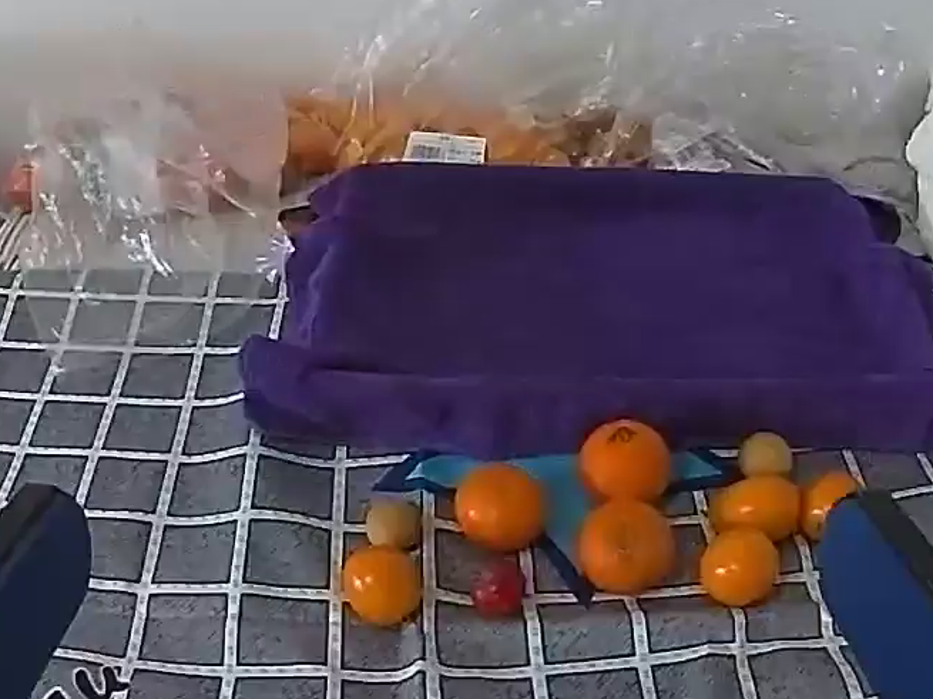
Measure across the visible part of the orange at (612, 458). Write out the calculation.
Actual size ≈ 4.2 cm
Endpoints: (578, 456), (671, 463)
Size in pixels = √((671 - 578)² + (463 - 456)²) = 93 px
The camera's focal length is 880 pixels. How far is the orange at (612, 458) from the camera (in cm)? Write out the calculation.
Distance = focal length × actual size / size in pixels = 880 × 4.2 / 93 = 39.7 cm
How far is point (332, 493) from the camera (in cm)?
39.7
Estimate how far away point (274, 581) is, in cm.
34.7
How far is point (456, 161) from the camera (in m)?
0.602
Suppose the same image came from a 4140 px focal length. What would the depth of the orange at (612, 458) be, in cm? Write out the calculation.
Distance = focal length × actual size / size in pixels = 4140 × 4.2 / 93 = 187.0 cm
